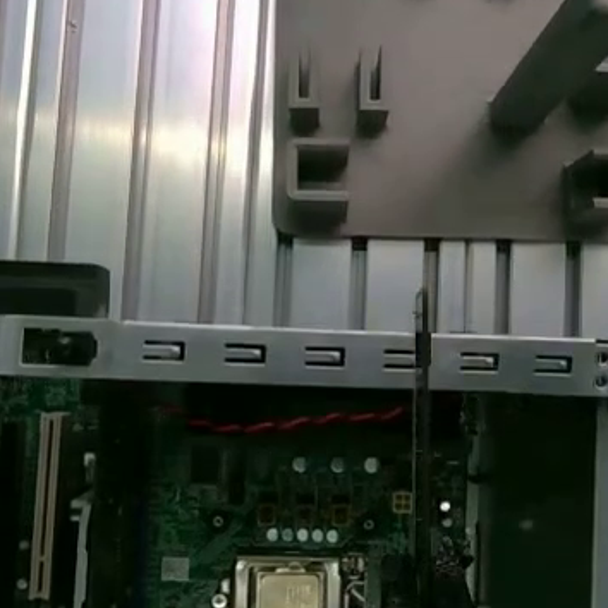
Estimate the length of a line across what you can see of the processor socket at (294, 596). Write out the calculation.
Real size ≈ 5.2 cm
Endpoints: (234, 596), (340, 596)
Size in the image = 340 - 234 = 106 px
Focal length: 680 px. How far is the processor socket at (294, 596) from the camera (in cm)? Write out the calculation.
Depth = focal length · real size / size in the image = 680 · 5.2 / 106 = 33.4 cm
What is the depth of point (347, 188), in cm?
36.1
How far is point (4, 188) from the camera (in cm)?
34.9
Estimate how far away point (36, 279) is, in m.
0.22
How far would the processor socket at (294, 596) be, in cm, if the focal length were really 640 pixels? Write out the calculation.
Depth = focal length · real size / size in the image = 640 · 5.2 / 106 = 31.4 cm
